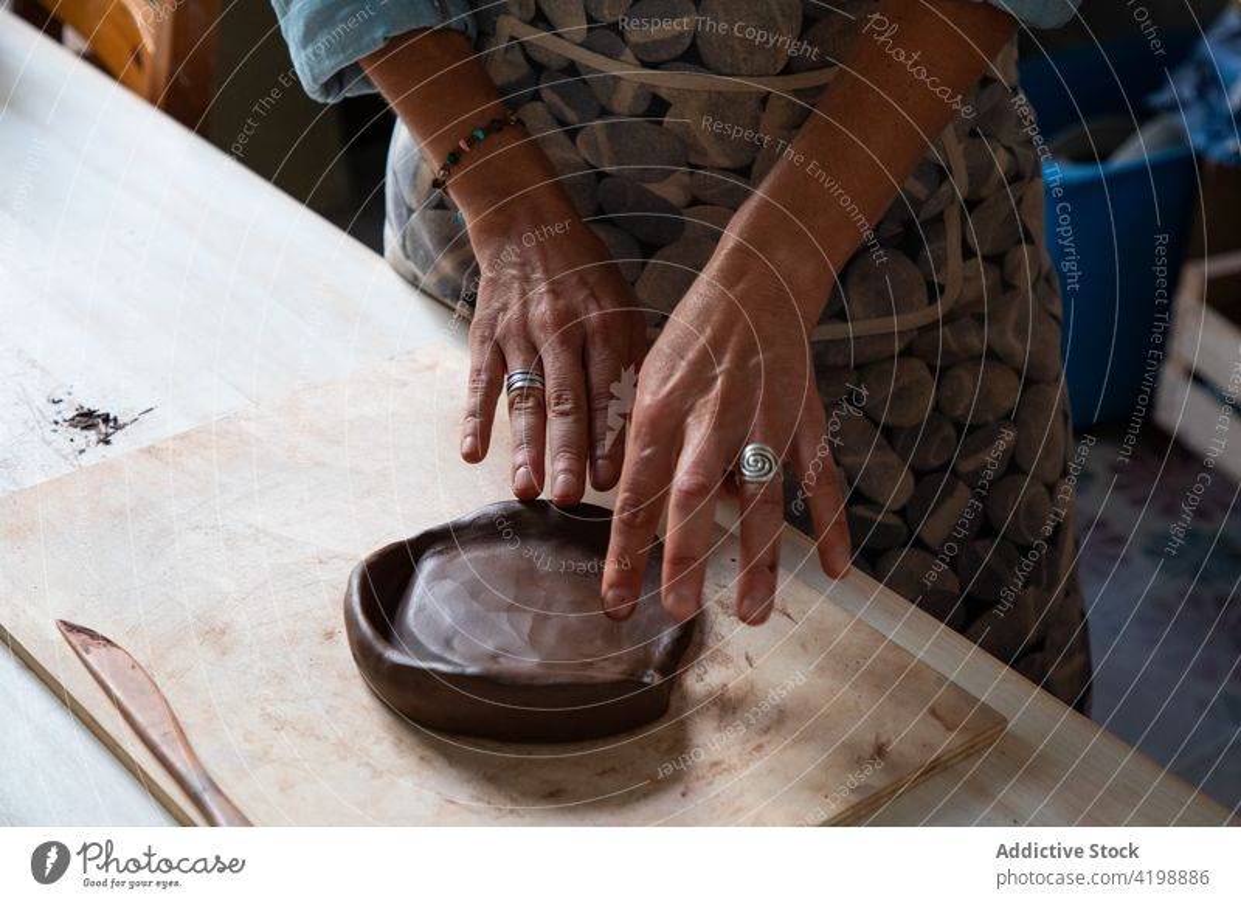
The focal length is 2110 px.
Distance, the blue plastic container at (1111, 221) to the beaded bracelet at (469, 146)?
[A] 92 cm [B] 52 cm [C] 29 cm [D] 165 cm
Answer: A
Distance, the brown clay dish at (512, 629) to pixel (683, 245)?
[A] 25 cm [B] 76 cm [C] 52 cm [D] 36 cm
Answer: A
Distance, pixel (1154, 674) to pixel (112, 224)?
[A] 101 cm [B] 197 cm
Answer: A
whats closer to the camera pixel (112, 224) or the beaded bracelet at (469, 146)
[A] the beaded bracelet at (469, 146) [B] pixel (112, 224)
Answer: A
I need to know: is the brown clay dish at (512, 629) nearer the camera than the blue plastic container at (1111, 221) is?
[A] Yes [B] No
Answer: A
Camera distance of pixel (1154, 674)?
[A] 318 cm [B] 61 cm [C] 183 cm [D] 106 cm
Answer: C
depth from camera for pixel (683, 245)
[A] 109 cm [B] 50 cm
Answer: A
